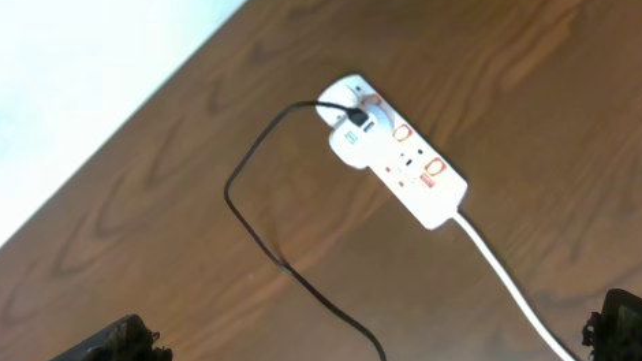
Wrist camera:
To center on the socket strip at (426, 183), the arm must translate right.
The approach depth from the fingertips to the socket strip at (426, 183) is about 14.2 inches.
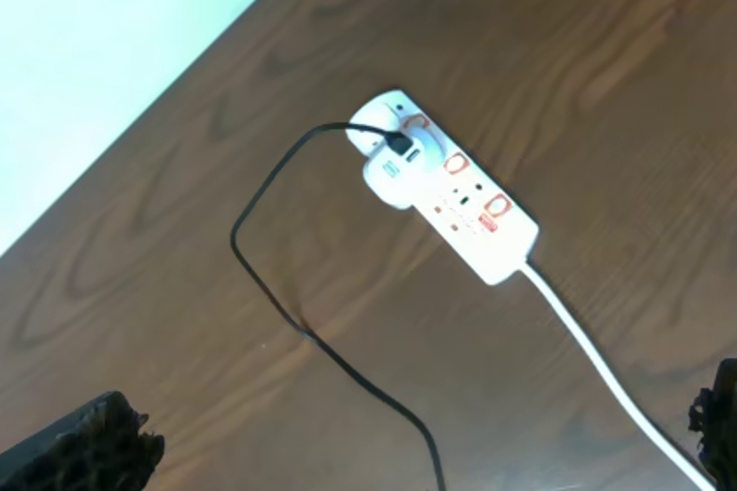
To center on the socket strip, the arm must translate right.
The approach depth from the fingertips to the socket strip is about 15.0 inches.
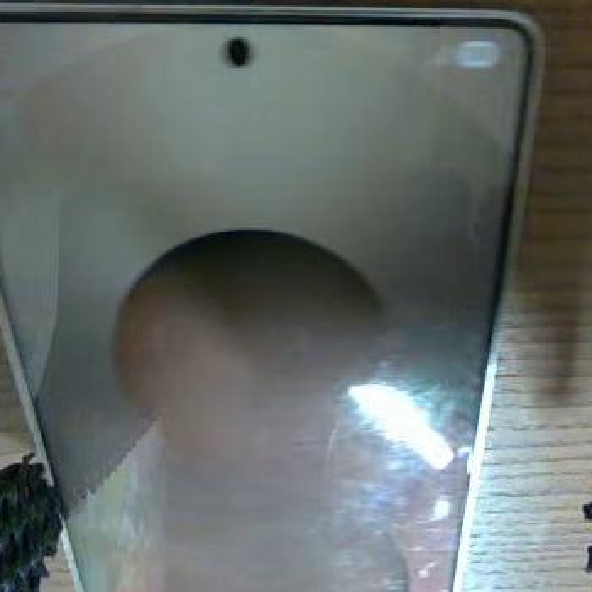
To center on the phone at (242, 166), the arm must translate left.
The approach depth from the fingertips to the phone is about 0.2 inches.
